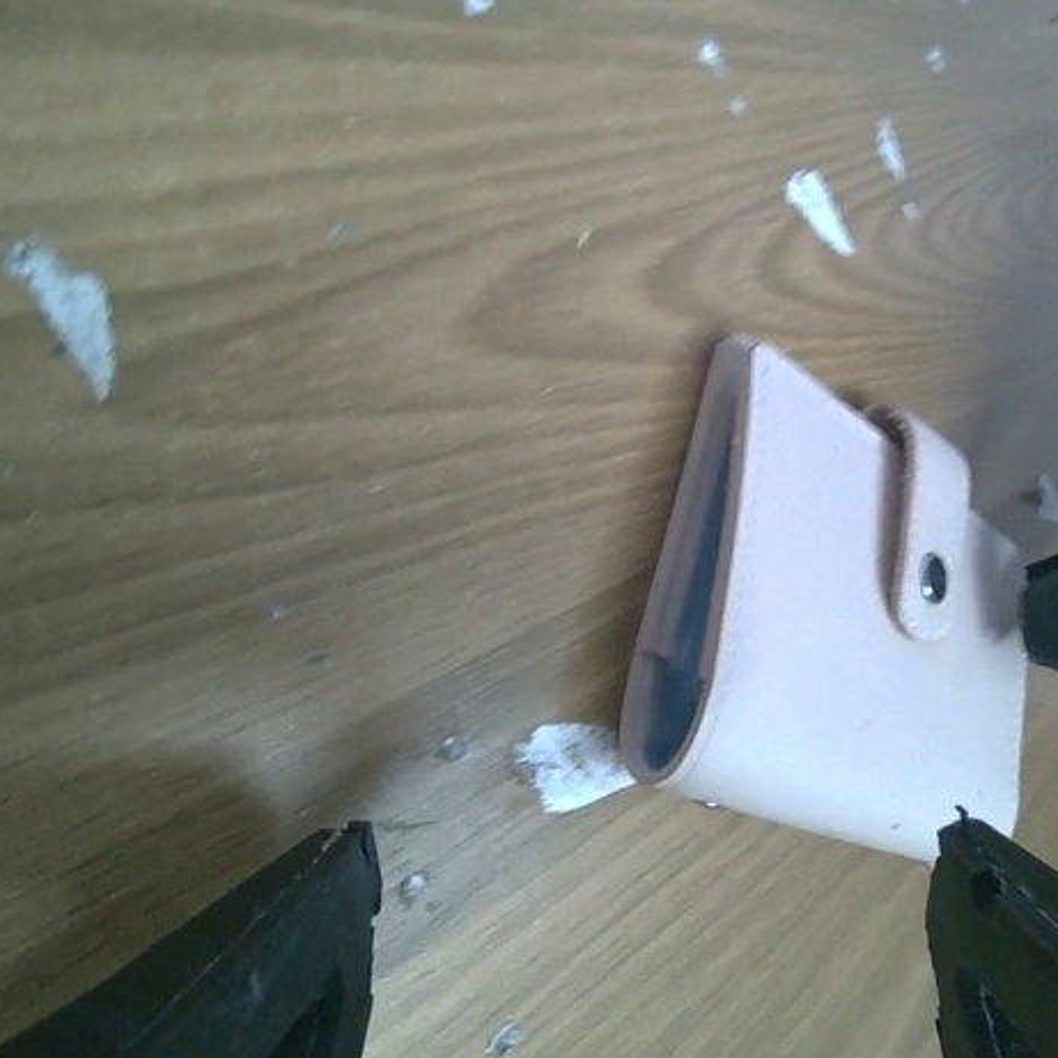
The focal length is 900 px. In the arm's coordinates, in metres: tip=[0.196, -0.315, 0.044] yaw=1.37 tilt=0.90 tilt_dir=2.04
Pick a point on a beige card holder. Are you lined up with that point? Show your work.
Beige card holder: pixel (827, 675)
Where the gripper would land if it went straight down: (465, 828)
Gap right in the image ≈ 0.059 m
Gap up in the image ≈ 0.018 m
Image right, in the arm's axes = (cos(yaw), sin(yaw)) = (cos(1.37), sin(1.37)) = (0.199, 0.980)
Image up, in the arm's axes = (-sin(yaw), cos(yaw)) = (-0.980, 0.199)
Move = gap right * image right + gap up * image up = 0.059 * (0.199, 0.980) + 0.018 * (-0.980, 0.199) = (-0.006, 0.061) m
Goal = tip + move = (0.196, -0.315) + (-0.006, 0.061) = (0.190, -0.254) m
Length of the move = sqrt((-0.006)^2 + 0.061^2) = 0.061 m
Lined up (within 0.02 m)? 0.061 >= 0.02, so no
